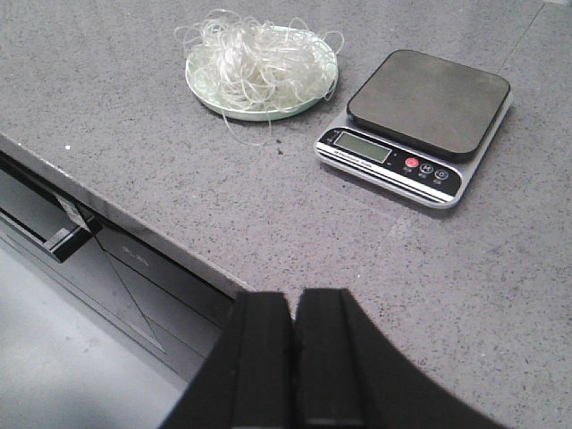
> Where along the depth axis is the spot at pixel (417, 29), counting from the camera? Measure in mm. No need to be exact. Reply in plain English.
The depth is 622 mm.
> Where along the depth axis is the spot at pixel (557, 346), counting from the camera? Measure in mm. No need to be exact. Reply in plain English.
The depth is 328 mm.
> Where along the depth axis is the spot at pixel (79, 416), counting from the camera? Measure in mm. No need to be exact. Reply in plain English.
The depth is 1142 mm.
> Where along the depth axis is the spot at pixel (21, 319), counting from the camera? Measure in mm. No need to be exact. Reply in plain English.
The depth is 1328 mm.
